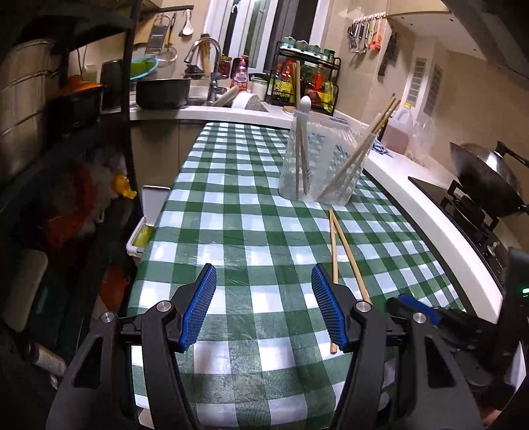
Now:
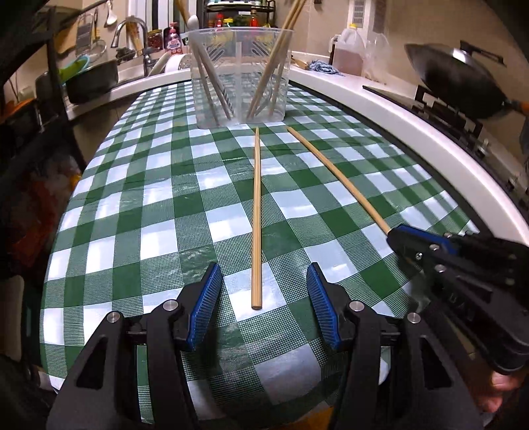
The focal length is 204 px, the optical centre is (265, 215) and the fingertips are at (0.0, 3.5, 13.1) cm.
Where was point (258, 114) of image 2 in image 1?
[329, 196]
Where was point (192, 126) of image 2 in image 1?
[273, 191]
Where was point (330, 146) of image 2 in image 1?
[379, 240]
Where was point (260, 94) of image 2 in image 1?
[335, 181]
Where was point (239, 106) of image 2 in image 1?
[315, 186]
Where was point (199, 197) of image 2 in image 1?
[294, 270]
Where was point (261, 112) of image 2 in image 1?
[331, 195]
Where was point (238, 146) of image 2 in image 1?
[317, 229]
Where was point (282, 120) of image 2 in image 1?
[345, 205]
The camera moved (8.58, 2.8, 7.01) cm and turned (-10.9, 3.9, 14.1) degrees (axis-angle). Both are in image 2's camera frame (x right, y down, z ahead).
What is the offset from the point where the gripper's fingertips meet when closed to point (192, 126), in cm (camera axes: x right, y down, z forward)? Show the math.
In image 1: (273, 191)
Lens distortion: too large to triangulate
Depth ≈ 27.8 cm
Right of the camera ≈ -11.2 cm
Down from the camera ≈ -13.6 cm
Offset = (right, down, depth) - fingertips = (-11.2, -13.6, 27.8) - (0.0, 3.5, 13.1) = (-11.2, -17.1, 14.7) cm
Between the fingers? no
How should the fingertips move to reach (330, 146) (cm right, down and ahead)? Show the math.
In image 1: (379, 240)
Lens distortion: too large to triangulate
Depth ≈ 24.9 cm
Right of the camera ≈ 8.6 cm
Down from the camera ≈ -9.1 cm
Offset = (right, down, depth) - fingertips = (8.6, -9.1, 24.9) - (0.0, 3.5, 13.1) = (8.6, -12.6, 11.8) cm
Between the fingers? no
